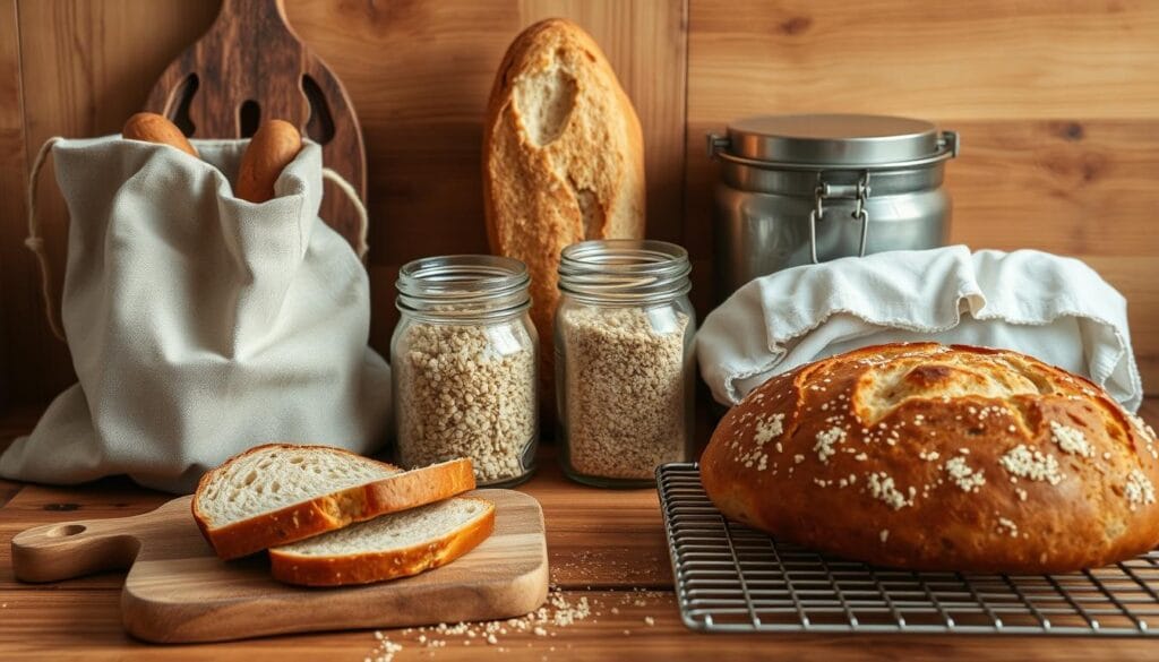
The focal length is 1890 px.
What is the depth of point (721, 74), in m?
1.40
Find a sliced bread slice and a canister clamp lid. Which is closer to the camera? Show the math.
Sliced bread slice: at (308, 495), depth ~ 113.9 cm
Canister clamp lid: at (833, 143), depth ~ 128.6 cm
Depths: 113.9 < 128.6
Closer: sliced bread slice
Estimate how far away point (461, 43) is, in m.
1.40
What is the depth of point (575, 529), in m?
1.20
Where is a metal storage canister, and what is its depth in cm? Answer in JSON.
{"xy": [824, 191], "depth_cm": 129.4}
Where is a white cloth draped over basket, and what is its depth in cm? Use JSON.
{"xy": [923, 312], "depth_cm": 125.3}
